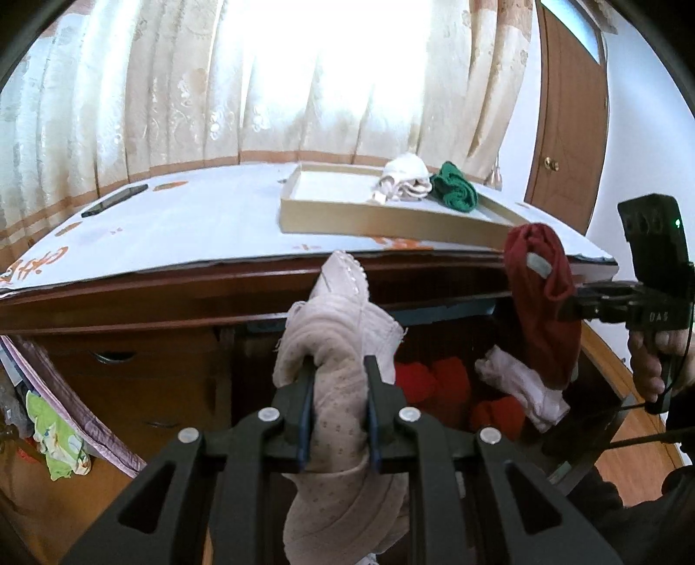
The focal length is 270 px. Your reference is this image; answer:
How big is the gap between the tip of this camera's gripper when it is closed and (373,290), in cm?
9.6

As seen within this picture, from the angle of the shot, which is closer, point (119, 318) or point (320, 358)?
point (320, 358)

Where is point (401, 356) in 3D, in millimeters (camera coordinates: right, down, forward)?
(78, 73, 321)

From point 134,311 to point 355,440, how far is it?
19.0cm

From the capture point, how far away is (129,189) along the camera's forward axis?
1.314 ft

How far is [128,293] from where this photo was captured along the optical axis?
151mm

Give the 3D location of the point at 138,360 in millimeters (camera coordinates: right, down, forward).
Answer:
(-228, 71, 232)

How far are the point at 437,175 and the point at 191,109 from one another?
60.6 cm

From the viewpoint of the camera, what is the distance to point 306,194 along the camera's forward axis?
0.33 metres

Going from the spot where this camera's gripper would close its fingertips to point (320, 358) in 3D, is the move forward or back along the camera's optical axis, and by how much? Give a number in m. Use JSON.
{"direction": "back", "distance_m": 0.028}

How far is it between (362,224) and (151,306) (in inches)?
7.37

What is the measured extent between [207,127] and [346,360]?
698mm

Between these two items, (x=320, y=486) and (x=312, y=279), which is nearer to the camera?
(x=320, y=486)

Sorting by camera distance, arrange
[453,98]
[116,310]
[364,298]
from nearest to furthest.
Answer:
[364,298] < [116,310] < [453,98]

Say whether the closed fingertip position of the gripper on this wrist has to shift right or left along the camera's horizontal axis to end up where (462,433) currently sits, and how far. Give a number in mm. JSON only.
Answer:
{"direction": "right", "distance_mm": 41}

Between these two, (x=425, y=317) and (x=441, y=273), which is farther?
(x=425, y=317)

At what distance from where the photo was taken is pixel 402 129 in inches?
25.08

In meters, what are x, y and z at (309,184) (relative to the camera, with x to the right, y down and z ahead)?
(-0.047, -0.176, 0.383)

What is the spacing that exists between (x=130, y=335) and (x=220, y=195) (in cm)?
22.4

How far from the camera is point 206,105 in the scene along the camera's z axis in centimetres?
46.7

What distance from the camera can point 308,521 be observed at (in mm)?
77

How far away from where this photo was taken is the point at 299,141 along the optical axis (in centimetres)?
61.3

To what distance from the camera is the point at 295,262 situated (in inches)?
7.25

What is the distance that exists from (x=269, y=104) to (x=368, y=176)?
36.4cm

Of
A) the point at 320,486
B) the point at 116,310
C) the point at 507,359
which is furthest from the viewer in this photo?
the point at 507,359

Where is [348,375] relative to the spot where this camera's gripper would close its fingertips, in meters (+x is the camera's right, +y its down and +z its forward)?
(0.003, -0.005, -0.033)

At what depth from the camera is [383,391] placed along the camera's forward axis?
92 mm
